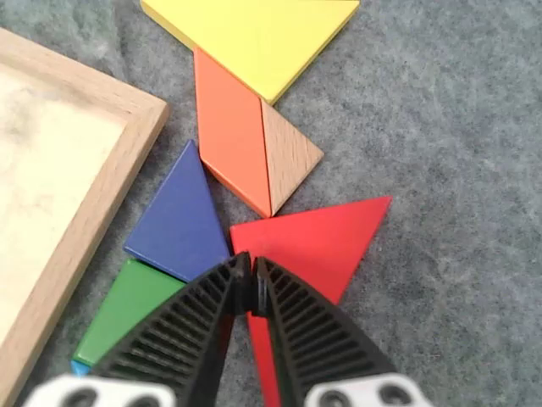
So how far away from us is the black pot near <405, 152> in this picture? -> I can't answer that: there isn't a black pot in the photo.
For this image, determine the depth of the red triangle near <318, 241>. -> 14.8 centimetres
